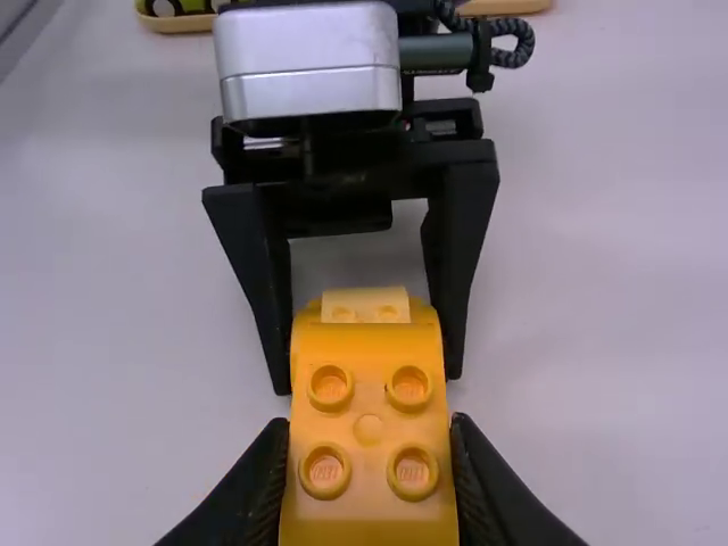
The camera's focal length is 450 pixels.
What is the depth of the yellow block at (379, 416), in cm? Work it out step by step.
Real size ≈ 3.2 cm
Endpoints: (291, 416), (448, 416)
Size in pixels = 448 − 291 = 157 px
Distance from the camera = focal length × real size / size in pixels = 450 × 3.2 / 157 = 9.2 cm
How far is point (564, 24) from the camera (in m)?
0.379
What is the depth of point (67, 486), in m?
0.162
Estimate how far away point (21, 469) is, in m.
0.166
